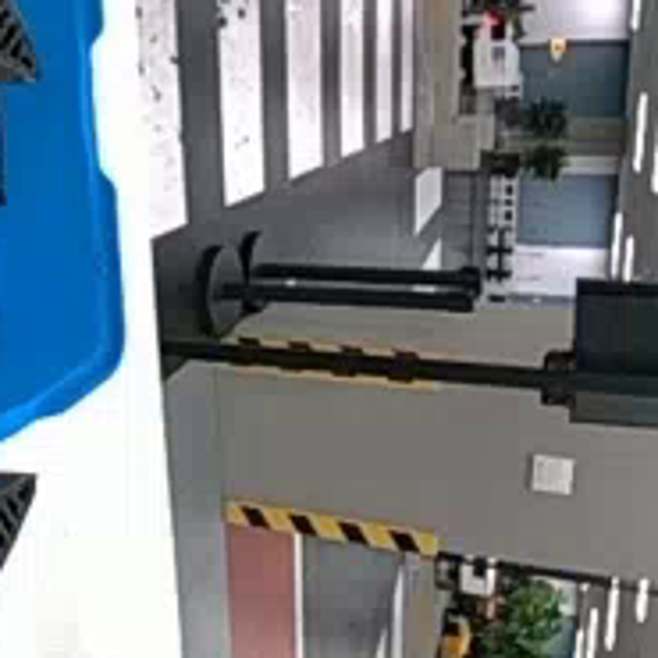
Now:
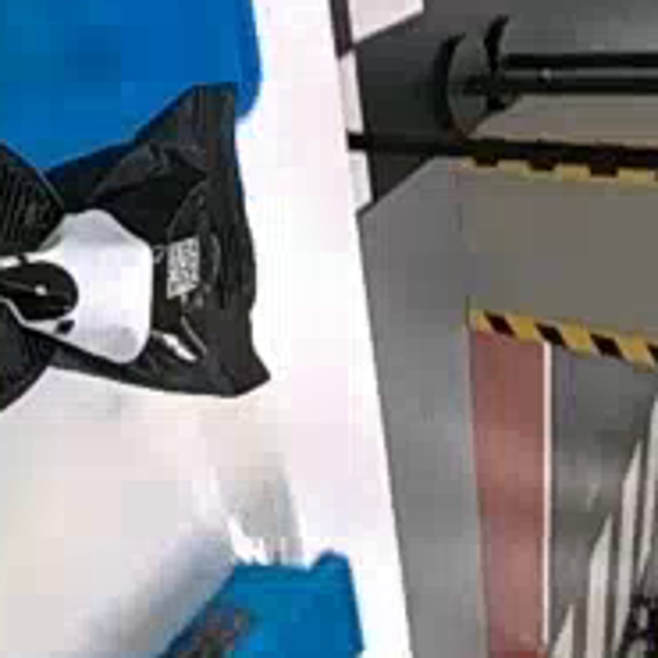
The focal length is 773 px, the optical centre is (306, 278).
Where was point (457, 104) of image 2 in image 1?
[216, 309]
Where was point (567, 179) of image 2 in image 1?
[313, 380]
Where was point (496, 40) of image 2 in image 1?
[248, 252]
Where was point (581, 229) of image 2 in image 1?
[328, 423]
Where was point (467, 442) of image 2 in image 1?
[224, 643]
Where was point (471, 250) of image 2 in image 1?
[227, 444]
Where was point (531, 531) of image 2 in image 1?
out of view
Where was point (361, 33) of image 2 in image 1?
hidden
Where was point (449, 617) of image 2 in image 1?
out of view
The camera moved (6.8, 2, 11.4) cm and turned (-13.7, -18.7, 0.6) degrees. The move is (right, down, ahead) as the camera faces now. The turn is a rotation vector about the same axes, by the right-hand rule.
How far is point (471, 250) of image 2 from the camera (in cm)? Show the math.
Same point in image 1: (227, 444)
Lens distortion: small
Corrected for the turn = (227, 444) rotated by (13.7, 18.7, -0.6) degrees = (483, 256)
Disparity in x = 483 - 471 = 12 px
Pixels from centre = 483 - 306 = 177 px
Depth = (focal length * move right - pixels from centre * move ahead) / disparity = (773 * 6.8 - 177 * 11.4) / 12 = (5256.4 - 2017.8) / 12 = 3238.6 / 12 = 269.9 cm
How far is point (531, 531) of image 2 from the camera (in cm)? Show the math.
Same point in image 1: out of view, so can't triangulate
Depth ~ 405.9 cm
